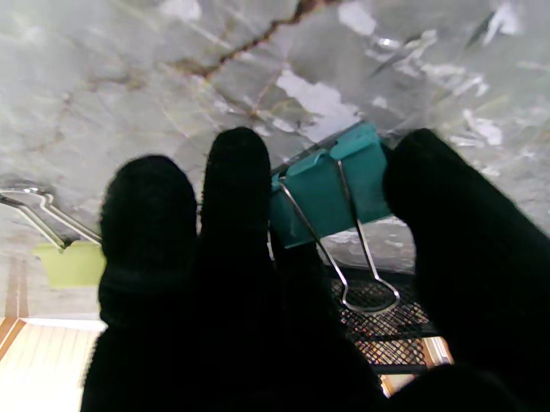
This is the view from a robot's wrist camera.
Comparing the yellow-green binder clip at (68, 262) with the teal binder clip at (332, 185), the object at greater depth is the yellow-green binder clip.
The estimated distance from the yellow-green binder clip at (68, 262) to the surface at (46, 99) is 4.5 in.
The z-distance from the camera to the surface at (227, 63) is 2.9 in.
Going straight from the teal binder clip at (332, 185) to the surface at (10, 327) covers 19.1 in.
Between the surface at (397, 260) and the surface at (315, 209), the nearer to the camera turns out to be the surface at (315, 209).
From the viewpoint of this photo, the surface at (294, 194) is 3.9 in away.
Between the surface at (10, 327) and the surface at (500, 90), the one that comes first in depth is the surface at (500, 90).
